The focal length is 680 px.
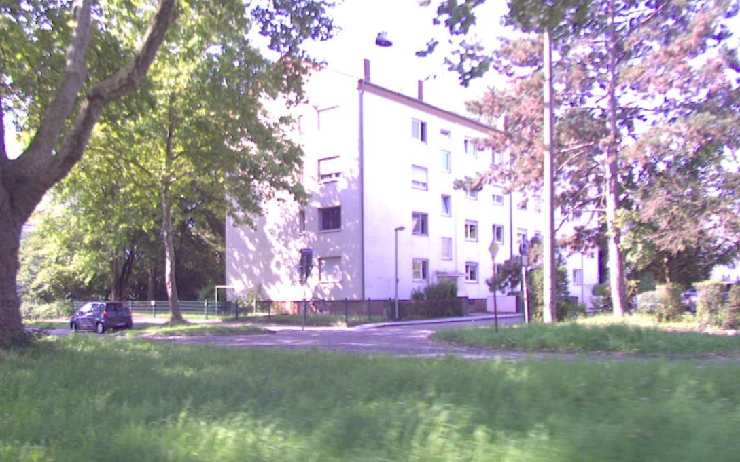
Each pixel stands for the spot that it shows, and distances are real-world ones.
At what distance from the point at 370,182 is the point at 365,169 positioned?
75 cm

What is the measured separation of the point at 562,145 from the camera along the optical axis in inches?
1026

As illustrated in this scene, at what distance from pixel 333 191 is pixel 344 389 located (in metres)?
31.4

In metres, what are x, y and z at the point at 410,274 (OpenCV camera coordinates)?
(2.35, 2.54, 40.67)

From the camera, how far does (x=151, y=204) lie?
35412mm

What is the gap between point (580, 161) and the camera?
3058cm

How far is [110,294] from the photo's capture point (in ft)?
175

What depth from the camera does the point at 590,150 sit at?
27704mm

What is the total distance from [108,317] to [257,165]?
401 inches

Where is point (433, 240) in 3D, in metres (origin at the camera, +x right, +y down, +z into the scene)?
(3.82, 0.61, 42.95)

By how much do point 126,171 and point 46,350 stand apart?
27.2 meters

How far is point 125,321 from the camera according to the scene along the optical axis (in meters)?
31.7

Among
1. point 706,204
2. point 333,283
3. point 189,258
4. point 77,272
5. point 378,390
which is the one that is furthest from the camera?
point 189,258

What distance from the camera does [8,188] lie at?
34.9 feet

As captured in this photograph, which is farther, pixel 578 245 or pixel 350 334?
pixel 578 245

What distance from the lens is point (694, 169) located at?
2793 cm

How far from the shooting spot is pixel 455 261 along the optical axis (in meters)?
45.1

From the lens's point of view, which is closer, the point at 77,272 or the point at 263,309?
the point at 263,309

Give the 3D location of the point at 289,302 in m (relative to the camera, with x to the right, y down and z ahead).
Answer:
(-4.77, 4.09, 39.62)

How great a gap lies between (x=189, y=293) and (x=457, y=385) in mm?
45306

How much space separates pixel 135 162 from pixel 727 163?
28.3m

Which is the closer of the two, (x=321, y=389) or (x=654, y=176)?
(x=321, y=389)

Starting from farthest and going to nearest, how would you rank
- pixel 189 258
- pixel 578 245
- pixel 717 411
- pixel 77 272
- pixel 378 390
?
pixel 189 258 > pixel 77 272 > pixel 578 245 > pixel 378 390 > pixel 717 411
